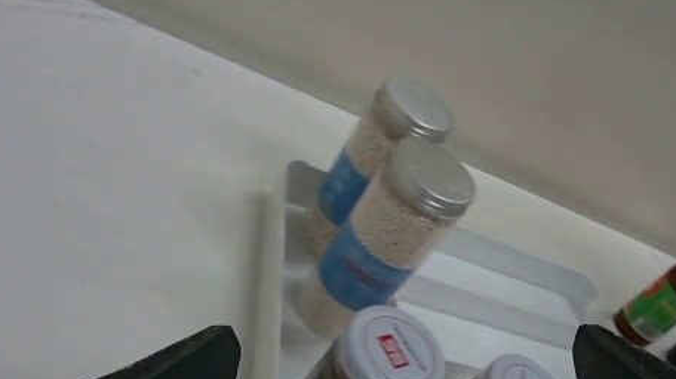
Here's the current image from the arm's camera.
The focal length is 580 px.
closest to claw, the tray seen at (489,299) or the short jar seen at (378,373) = The short jar.
gripper tip distance to the blue-labelled jar seen at (405,110) = 261 mm.
